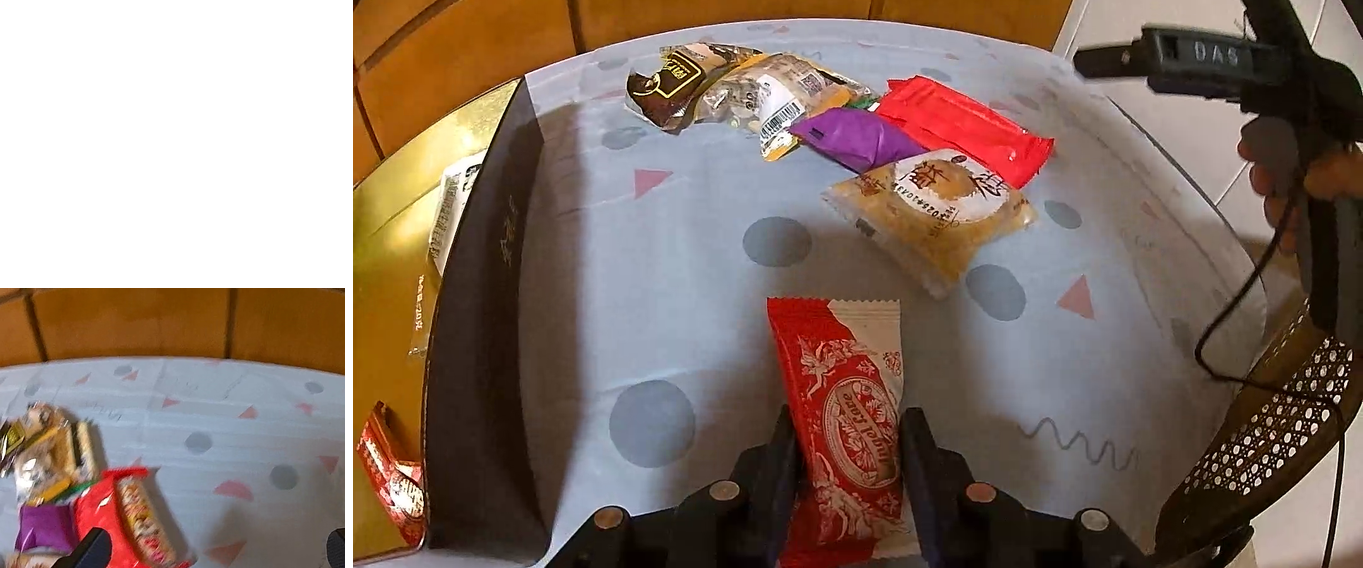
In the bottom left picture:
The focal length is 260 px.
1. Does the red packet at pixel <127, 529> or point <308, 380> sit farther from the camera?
point <308, 380>
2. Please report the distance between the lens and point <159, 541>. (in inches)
7.6 inches
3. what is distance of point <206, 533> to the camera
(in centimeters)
21.8 centimeters
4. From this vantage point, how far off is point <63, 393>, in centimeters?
39.0 centimeters
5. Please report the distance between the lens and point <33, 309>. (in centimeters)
42.9 centimeters
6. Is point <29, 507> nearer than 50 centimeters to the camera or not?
yes
